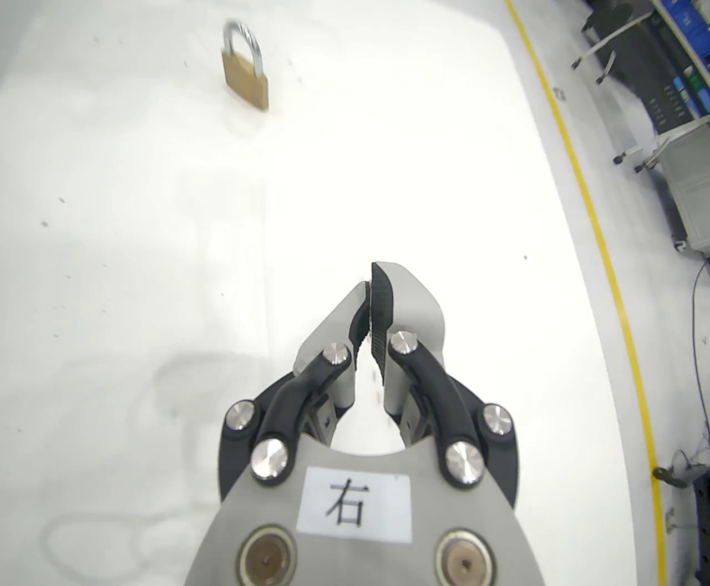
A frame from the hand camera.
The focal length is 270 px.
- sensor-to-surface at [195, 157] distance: 219 mm
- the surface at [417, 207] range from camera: 265 mm
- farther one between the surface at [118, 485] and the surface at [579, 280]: the surface at [579, 280]
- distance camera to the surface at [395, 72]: 315 mm
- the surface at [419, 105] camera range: 309 mm
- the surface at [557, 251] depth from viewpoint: 308 mm
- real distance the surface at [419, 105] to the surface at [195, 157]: 254 mm
